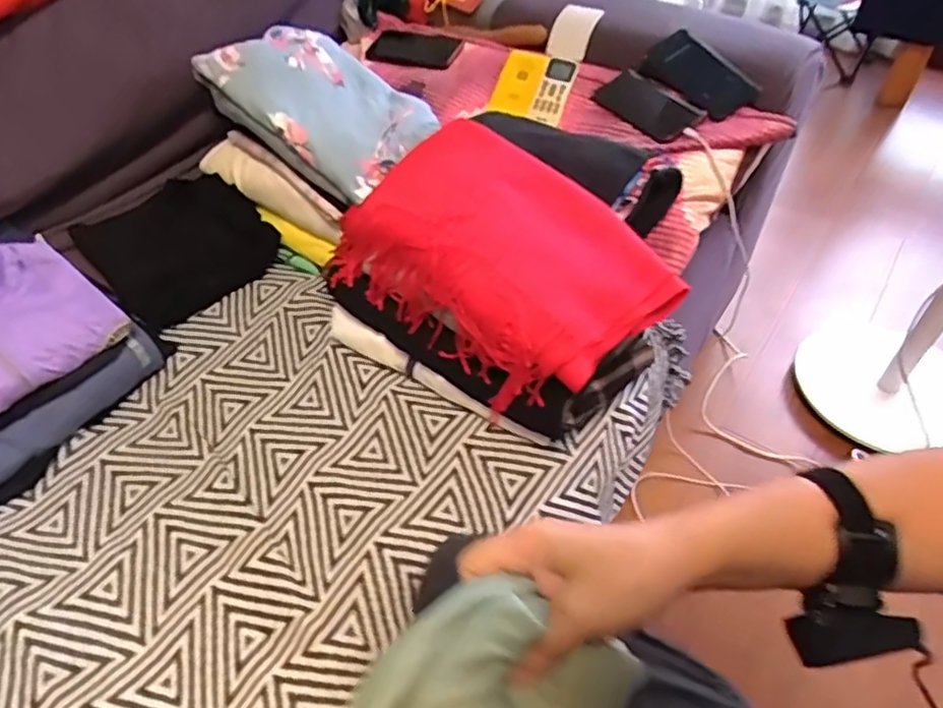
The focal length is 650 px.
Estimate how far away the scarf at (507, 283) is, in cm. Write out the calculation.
Opposite edges: (382, 178), (606, 355)
True size ≈ 32.0 cm
Apparent size = √((606 - 382)² + (355 - 178)²) = 285 px
Depth = focal length · true size / apparent size = 650 · 32.0 / 285 = 73.0 cm
